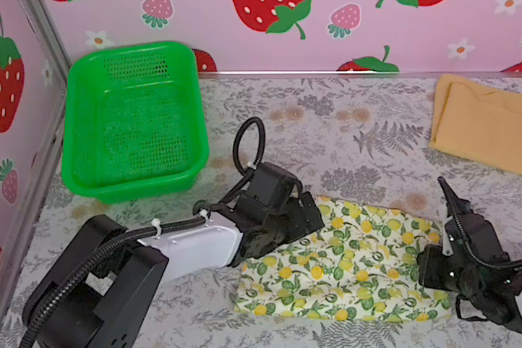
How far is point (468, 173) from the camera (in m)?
1.073
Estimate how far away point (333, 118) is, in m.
1.162
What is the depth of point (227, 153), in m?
1.098
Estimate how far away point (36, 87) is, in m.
1.146
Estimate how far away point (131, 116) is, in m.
1.160
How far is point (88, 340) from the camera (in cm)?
46.7
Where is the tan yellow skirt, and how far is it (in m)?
(511, 131), 1.120 m
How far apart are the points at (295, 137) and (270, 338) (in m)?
0.423
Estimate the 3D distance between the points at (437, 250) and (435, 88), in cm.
48.1
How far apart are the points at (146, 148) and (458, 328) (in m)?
0.690
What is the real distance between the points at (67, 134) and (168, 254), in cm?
60.7
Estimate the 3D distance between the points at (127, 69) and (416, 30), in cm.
65.3
